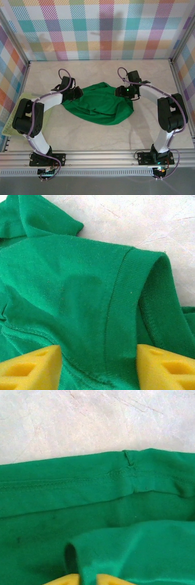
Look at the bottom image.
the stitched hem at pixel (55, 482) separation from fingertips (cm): 7.6
